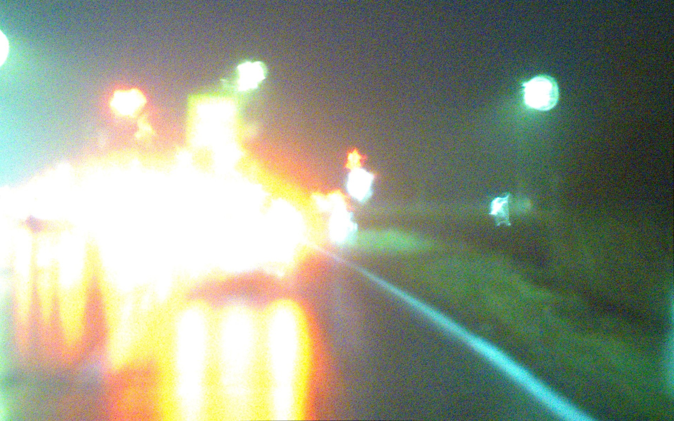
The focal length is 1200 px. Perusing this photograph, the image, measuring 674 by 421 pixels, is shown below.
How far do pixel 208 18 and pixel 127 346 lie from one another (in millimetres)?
57313

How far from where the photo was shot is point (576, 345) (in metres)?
11.7

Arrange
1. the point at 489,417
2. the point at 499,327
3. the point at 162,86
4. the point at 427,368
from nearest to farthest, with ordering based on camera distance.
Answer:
the point at 489,417 → the point at 427,368 → the point at 499,327 → the point at 162,86

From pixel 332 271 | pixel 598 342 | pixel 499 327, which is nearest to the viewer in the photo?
pixel 598 342

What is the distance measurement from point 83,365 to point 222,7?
58.5 metres

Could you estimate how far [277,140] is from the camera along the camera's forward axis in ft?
223

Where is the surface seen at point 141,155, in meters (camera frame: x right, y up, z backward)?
(-10.78, 2.81, -67.11)

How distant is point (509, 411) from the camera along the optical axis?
8.19m

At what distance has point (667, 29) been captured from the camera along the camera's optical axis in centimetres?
1857

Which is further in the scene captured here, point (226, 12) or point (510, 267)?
point (226, 12)

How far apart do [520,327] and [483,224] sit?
5936 centimetres

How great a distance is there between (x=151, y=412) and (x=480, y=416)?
7.19 feet

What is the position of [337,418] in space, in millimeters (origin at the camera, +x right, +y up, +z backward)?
(20, -1396, -7972)

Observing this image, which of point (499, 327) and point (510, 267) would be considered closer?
point (499, 327)

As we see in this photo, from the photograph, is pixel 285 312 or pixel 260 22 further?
pixel 260 22

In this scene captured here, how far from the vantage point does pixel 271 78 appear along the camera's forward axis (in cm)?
6770

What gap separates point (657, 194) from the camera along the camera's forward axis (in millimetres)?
17682

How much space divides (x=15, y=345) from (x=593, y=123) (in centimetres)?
1314

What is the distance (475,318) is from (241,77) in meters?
54.3

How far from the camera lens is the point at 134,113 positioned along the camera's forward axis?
66.9 meters

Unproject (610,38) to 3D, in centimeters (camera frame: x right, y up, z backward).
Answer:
(501, 303, -2185)

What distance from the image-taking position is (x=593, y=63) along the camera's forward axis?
22432 millimetres

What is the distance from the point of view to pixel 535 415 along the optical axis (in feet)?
26.6
